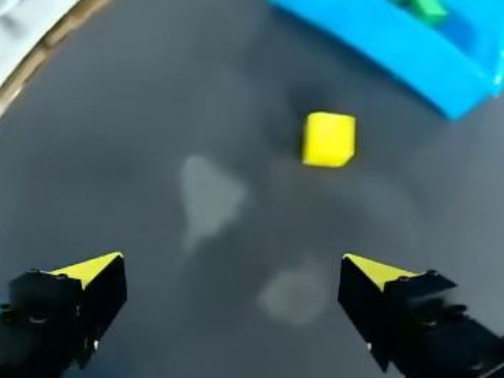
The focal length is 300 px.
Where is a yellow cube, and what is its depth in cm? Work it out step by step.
Location: (328, 138)
Opposite edges: (302, 139), (355, 139)
Apparent span = 355 − 302 = 53 px
Actual span ≈ 3.8 cm
Depth = focal length × actual span / apparent span = 300 × 3.8 / 53 = 21.5 cm
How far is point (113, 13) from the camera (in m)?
0.302
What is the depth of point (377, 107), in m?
0.236
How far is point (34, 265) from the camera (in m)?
0.222
